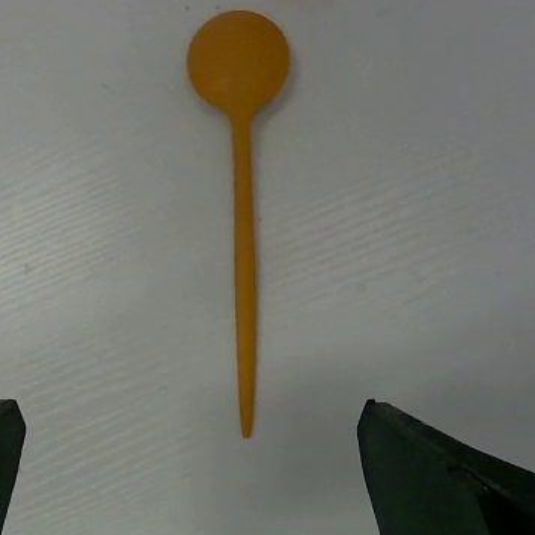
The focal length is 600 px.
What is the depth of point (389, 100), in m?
0.24
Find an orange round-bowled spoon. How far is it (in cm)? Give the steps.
Location: (240, 48)
Edges: (238, 11), (238, 356)
Apparent size = 356 - 11 = 345 px
True size ≈ 14.1 cm
Distance = focal length × true size / apparent size = 600 × 14.1 / 345 = 24.5 cm
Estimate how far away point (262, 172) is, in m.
0.25
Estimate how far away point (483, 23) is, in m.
0.23
